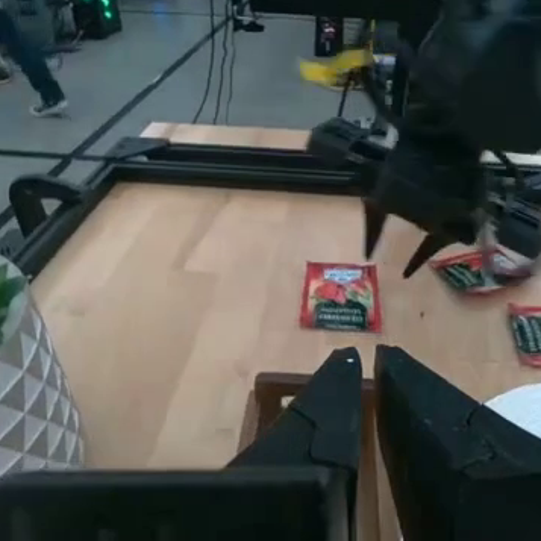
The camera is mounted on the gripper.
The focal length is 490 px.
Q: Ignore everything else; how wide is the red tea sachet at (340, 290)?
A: 6.3 centimetres
